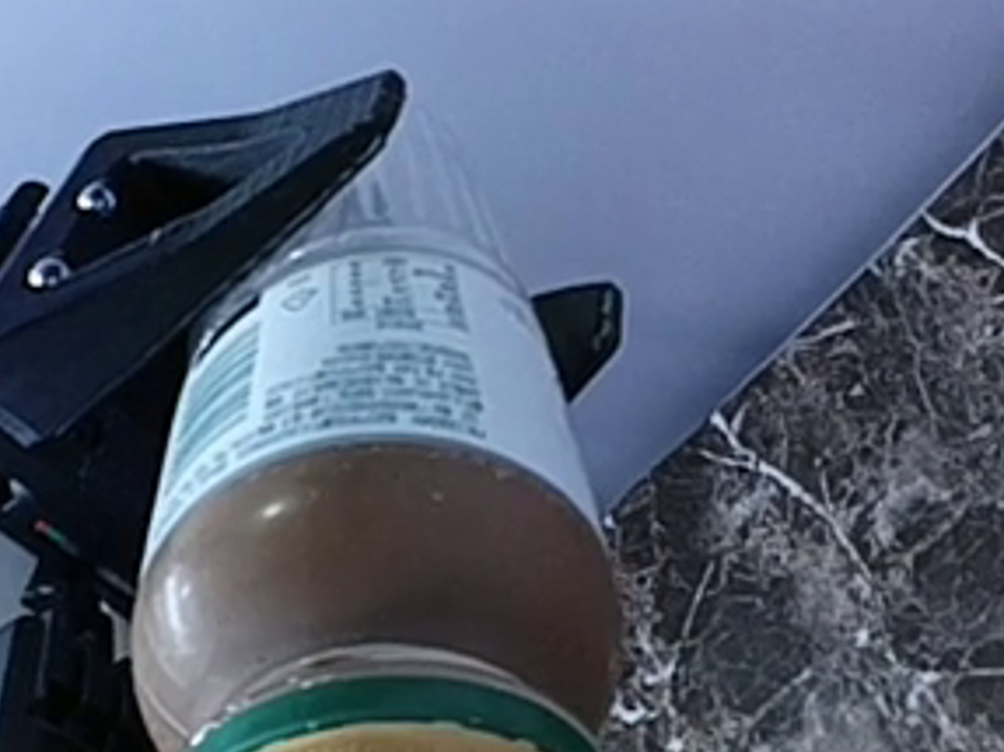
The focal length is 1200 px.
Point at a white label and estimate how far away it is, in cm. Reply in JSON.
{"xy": [376, 348], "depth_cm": 13.0}
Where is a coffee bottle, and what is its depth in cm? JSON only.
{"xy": [376, 627], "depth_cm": 10.4}
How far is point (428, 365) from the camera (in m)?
0.13
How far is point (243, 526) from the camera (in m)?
0.11
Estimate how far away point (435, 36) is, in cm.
57.9
